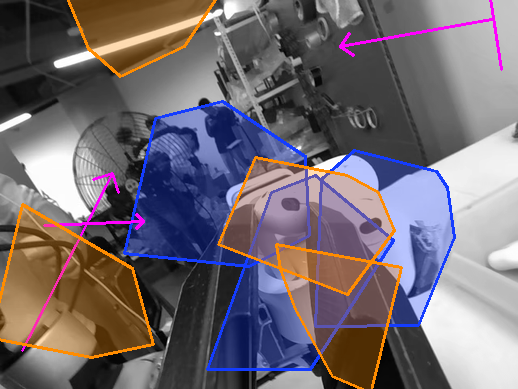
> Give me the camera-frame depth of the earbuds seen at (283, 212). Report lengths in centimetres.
9.5 cm
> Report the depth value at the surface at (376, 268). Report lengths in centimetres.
6.7 cm
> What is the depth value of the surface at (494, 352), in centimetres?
26.6 cm
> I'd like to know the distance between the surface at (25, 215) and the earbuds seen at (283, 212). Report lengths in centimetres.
96.1 cm
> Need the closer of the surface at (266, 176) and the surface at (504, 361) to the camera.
The surface at (266, 176)
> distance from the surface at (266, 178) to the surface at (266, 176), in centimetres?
0.3 cm
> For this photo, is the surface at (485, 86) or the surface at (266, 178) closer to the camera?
The surface at (266, 178)
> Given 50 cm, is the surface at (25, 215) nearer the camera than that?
No
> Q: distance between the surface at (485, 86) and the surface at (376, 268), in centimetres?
109.9 cm
